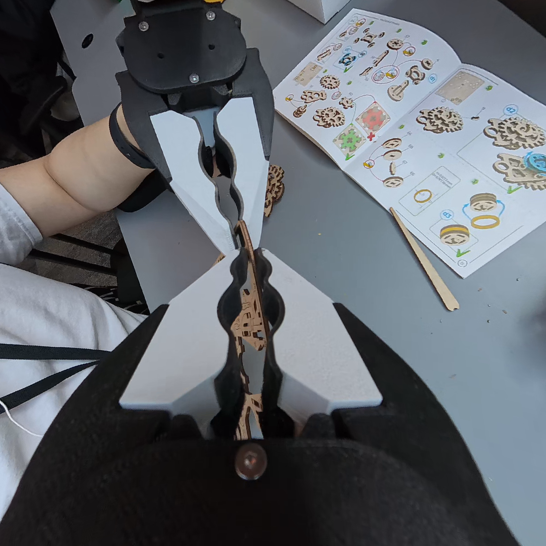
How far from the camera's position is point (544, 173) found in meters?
0.231

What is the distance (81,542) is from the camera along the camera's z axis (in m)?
0.039

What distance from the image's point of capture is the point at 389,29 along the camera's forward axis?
29.0 cm

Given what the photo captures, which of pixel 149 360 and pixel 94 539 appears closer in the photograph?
pixel 94 539

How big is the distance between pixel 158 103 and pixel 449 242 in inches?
9.74

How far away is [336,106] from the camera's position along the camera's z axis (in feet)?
0.955

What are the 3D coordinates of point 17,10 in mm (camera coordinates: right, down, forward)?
(-619, -632, 610)

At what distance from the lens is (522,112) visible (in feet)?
0.799

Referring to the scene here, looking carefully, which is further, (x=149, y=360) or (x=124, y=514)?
(x=149, y=360)

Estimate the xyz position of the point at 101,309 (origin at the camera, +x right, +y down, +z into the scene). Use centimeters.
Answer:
(-24.9, 5.4, 36.9)

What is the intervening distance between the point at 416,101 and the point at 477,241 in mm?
150

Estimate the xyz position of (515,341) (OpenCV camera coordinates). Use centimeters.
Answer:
(18.1, 5.2, 21.6)

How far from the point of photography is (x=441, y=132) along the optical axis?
261 millimetres

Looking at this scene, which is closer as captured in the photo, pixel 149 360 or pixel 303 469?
pixel 303 469

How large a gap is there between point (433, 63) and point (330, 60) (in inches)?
4.24

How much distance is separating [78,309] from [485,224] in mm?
459

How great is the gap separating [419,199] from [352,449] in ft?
0.844

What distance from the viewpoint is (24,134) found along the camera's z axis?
33.38 inches

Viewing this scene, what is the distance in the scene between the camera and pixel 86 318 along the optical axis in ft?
1.119

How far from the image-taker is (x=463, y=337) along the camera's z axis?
0.227m

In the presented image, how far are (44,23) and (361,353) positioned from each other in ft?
3.590
